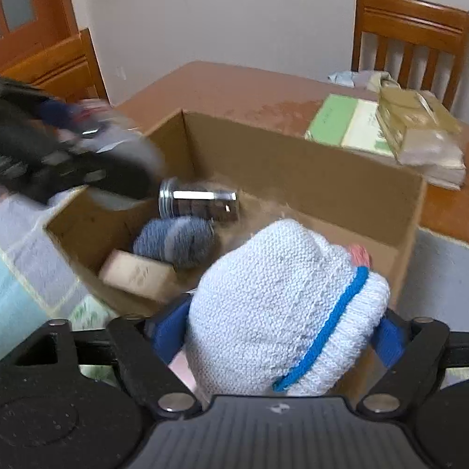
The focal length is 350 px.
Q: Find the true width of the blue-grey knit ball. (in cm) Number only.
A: 5.0
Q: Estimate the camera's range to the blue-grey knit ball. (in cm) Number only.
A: 33.8
